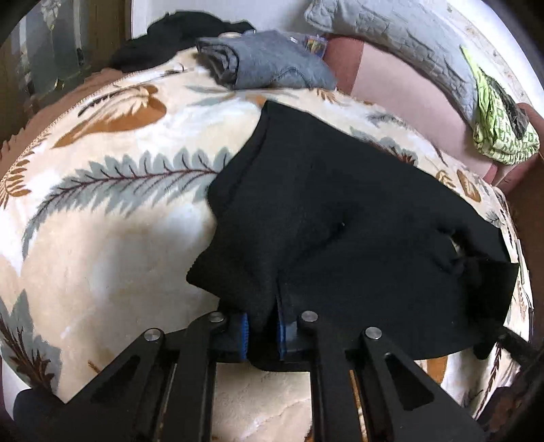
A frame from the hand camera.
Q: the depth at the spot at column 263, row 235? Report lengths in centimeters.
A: Around 12.1 centimeters
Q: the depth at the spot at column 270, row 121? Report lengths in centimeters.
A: Around 20.3 centimeters
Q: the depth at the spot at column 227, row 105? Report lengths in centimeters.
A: Around 21.6 centimeters
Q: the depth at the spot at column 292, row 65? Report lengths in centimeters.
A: Around 30.0 centimeters
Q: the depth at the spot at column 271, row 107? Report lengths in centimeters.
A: Around 22.1 centimeters
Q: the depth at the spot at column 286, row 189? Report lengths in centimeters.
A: Around 14.8 centimeters
